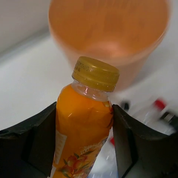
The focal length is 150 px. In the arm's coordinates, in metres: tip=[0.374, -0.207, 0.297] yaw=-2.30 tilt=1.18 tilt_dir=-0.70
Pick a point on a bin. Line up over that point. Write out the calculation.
Bin: pixel (136, 63)
Where the gripper would land: (86, 106)
Gap right in the picture ≈ 0.087 m
Gap up in the picture ≈ 0.114 m
Picture right, in the arm's axes = (cos(yaw), sin(yaw)) = (cos(-2.30), sin(-2.30)) = (-0.666, -0.746)
Picture up, in the arm's axes = (-sin(yaw), cos(yaw)) = (0.746, -0.666)
Move = gap right × picture right + gap up × picture up = 0.087 × (-0.666, -0.746) + 0.114 × (0.746, -0.666) = (0.027, -0.141) m
Target = tip + move = (0.374, -0.207) + (0.027, -0.141) = (0.401, -0.348) m
Length of the move = √(0.027² + (-0.141)²) = 0.144 m
Lined up already (within 0.02 m)? 0.144 ≥ 0.02, so no
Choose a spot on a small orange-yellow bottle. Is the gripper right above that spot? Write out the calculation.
Small orange-yellow bottle: pixel (82, 126)
Where the gripper would land: (86, 106)
Gap right in the picture ≈ 0.002 m
Gap up in the picture ≈ -0.021 m
Picture right, in the arm's axes = (cos(yaw), sin(yaw)) = (cos(-2.30), sin(-2.30)) = (-0.666, -0.746)
Picture up, in the arm's axes = (-sin(yaw), cos(yaw)) = (0.746, -0.666)
Move = gap right × picture right + gap up × picture up = 0.002 × (-0.666, -0.746) + (-0.021) × (0.746, -0.666) = (-0.017, 0.012) m
Target = tip + move = (0.374, -0.207) + (-0.017, 0.012) = (0.357, -0.195) m
Length of the move = √((-0.017)² + 0.012²) = 0.021 m
Lined up (within 0.02 m)? 0.021 ≥ 0.02, so no
